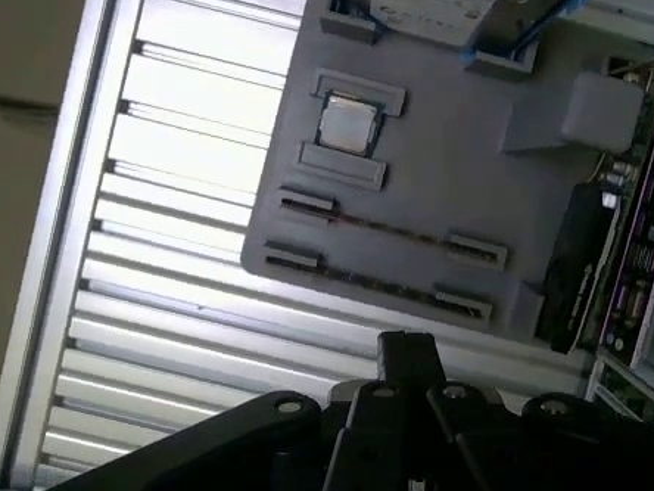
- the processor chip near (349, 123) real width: 0.04 meters
